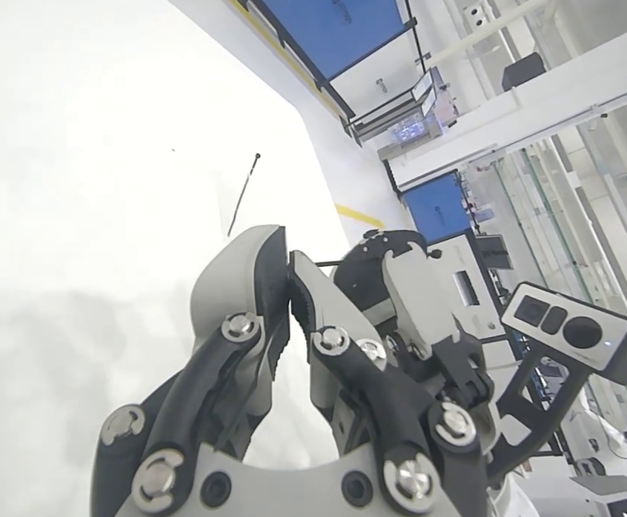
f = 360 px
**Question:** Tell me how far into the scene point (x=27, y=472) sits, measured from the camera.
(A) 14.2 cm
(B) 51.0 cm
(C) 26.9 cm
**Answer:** (A) 14.2 cm

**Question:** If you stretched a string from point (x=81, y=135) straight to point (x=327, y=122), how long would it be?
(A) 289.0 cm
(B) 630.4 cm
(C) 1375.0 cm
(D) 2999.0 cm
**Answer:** (A) 289.0 cm

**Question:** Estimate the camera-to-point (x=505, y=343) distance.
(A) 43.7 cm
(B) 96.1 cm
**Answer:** (B) 96.1 cm

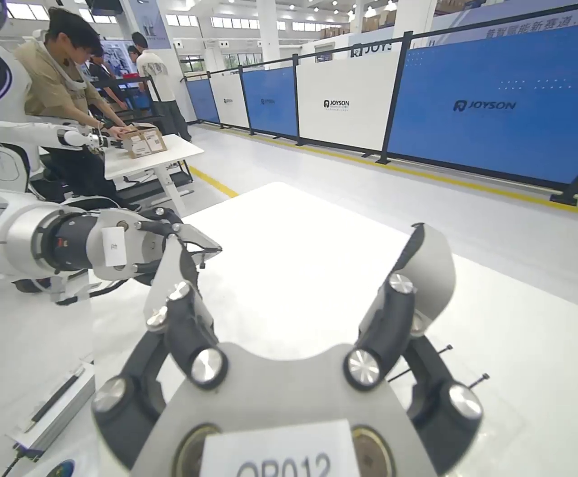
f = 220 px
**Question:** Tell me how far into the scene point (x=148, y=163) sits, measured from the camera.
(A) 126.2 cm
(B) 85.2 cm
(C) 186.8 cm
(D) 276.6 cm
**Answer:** (A) 126.2 cm

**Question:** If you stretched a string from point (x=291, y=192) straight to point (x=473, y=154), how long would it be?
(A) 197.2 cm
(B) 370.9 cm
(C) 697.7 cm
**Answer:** (A) 197.2 cm

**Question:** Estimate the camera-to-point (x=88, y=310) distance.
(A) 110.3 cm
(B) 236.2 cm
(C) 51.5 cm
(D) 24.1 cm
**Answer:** (A) 110.3 cm

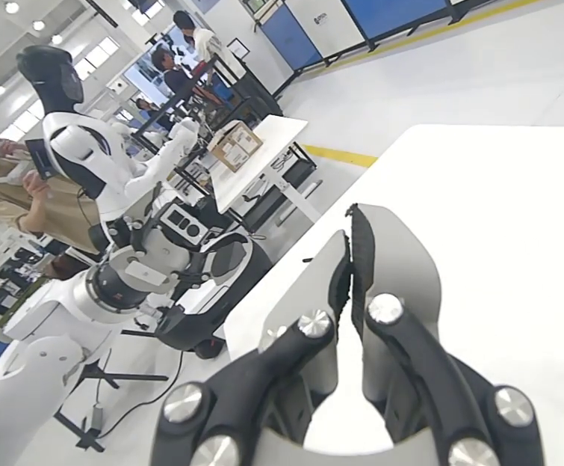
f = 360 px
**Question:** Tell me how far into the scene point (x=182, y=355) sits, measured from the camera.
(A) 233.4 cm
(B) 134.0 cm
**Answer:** (A) 233.4 cm

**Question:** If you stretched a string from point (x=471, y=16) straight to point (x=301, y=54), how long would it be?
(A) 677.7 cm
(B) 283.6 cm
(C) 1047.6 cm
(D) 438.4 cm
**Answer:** (B) 283.6 cm

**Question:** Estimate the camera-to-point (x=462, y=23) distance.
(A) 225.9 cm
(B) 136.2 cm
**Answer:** (A) 225.9 cm

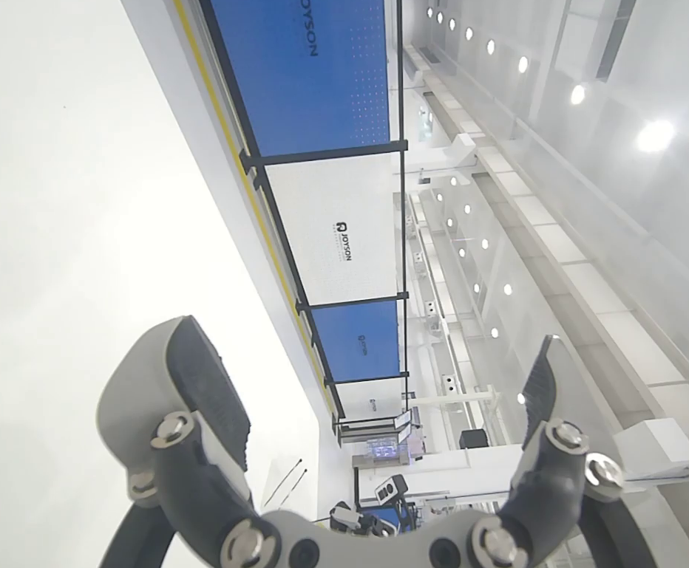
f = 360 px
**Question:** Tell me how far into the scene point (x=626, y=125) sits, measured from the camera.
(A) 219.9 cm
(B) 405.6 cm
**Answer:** (B) 405.6 cm

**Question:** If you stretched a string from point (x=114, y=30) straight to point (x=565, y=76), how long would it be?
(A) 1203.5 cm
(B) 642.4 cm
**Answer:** (B) 642.4 cm

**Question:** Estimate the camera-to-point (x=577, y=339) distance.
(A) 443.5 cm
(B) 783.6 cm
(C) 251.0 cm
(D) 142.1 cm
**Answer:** (A) 443.5 cm

